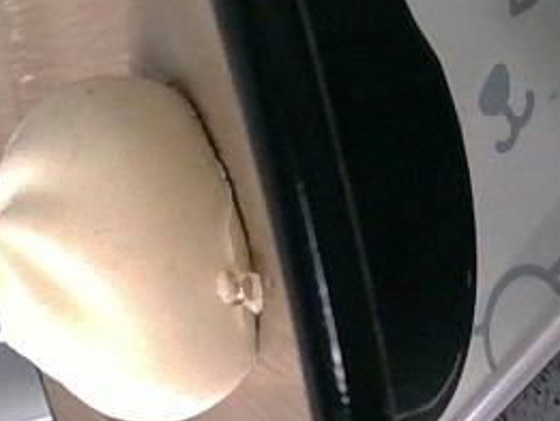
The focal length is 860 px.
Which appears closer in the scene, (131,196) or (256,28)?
(256,28)

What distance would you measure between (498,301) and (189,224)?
0.077 meters

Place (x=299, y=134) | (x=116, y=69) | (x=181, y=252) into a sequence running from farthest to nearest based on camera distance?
1. (x=116, y=69)
2. (x=181, y=252)
3. (x=299, y=134)

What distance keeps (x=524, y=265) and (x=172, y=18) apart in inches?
3.31

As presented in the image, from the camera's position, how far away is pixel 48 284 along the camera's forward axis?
0.146 metres

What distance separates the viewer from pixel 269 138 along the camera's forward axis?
2.38 inches

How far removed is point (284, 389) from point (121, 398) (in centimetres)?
2.9

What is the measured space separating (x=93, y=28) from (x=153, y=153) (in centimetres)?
5.8

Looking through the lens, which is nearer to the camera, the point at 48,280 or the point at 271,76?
the point at 271,76

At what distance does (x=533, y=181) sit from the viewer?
0.172m

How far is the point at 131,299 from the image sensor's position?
14.1 centimetres

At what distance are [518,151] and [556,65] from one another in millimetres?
19

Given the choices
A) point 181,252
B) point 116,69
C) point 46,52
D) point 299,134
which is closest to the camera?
point 299,134

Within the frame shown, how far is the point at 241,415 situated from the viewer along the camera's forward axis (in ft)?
0.520

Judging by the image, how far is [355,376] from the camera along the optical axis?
0.061 meters

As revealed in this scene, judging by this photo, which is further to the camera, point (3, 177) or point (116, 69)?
point (116, 69)

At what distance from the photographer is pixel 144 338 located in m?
0.142

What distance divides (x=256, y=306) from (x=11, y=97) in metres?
0.128

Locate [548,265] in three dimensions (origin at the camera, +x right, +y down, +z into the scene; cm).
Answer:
(5.2, 1.1, 16.8)

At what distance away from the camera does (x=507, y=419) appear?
0.191 m

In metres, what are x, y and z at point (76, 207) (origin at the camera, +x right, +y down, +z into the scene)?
(-0.034, 0.000, 0.144)

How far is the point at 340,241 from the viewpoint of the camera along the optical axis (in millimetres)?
60

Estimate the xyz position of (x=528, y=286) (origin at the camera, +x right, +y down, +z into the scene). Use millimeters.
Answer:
(50, 16, 174)
